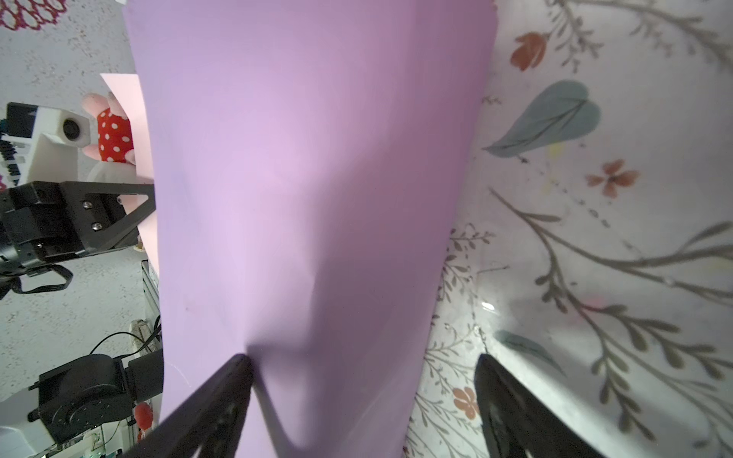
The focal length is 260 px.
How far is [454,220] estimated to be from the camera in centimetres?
11.5

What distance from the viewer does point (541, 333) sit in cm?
9.7

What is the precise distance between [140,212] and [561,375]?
32.8 centimetres

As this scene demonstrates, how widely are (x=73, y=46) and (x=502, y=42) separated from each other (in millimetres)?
718

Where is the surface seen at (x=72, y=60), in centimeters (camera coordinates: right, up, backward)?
(-52.7, 27.6, -46.2)

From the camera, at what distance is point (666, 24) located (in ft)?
0.234

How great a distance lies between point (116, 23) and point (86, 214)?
486 millimetres

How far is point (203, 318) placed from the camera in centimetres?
11.8

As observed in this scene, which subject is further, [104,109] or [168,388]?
[104,109]

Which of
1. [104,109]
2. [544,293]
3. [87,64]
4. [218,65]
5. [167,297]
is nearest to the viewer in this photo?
[218,65]

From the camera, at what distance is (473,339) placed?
115mm

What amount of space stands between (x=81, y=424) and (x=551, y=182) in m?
0.555

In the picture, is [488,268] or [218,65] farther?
[488,268]

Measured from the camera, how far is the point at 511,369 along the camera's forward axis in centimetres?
10.5

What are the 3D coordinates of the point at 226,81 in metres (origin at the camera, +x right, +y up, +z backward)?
(-0.037, 0.036, -0.069)

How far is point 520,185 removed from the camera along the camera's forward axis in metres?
0.097

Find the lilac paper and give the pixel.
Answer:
(310, 178)

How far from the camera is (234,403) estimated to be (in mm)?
84
